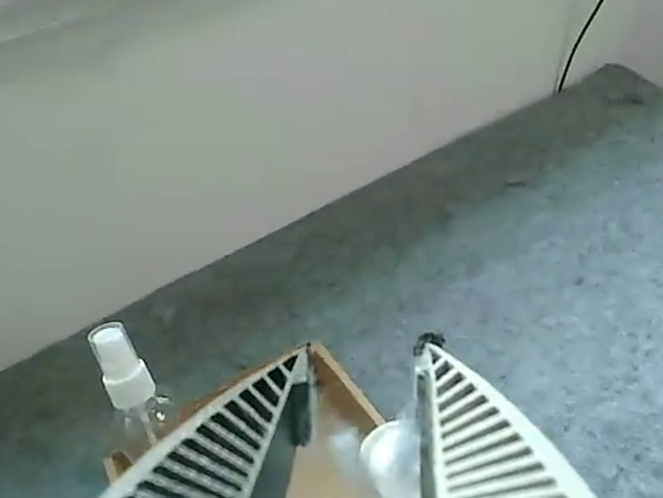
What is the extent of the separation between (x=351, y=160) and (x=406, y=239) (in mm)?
97

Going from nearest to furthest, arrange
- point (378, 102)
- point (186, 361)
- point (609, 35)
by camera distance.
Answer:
point (186, 361) → point (378, 102) → point (609, 35)

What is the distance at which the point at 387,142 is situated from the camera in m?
0.581

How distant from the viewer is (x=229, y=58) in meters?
0.445

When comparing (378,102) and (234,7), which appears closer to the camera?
(234,7)

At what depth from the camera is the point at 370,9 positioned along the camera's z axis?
0.491 metres

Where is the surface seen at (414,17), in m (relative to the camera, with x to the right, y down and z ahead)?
(0.070, -0.197, 0.520)

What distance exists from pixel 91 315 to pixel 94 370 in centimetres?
5.4

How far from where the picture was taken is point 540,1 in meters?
0.597

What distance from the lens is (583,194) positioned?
54.6cm

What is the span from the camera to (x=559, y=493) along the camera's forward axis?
0.276 feet

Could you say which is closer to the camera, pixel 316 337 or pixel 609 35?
pixel 316 337

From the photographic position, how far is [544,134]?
24.54 inches

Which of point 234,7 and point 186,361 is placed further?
point 186,361

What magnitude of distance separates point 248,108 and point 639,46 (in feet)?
1.714

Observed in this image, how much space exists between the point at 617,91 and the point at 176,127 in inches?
19.22

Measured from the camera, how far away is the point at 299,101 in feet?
1.637

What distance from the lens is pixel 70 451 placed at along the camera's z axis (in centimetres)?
40.8

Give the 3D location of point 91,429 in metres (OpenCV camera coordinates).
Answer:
(-0.170, 0.128, 0.419)

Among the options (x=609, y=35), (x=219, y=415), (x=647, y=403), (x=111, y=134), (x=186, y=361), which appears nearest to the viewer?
(x=219, y=415)

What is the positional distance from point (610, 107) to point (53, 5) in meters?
0.547

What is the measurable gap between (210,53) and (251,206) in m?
0.140

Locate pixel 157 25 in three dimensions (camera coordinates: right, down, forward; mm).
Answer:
(-115, -148, 404)
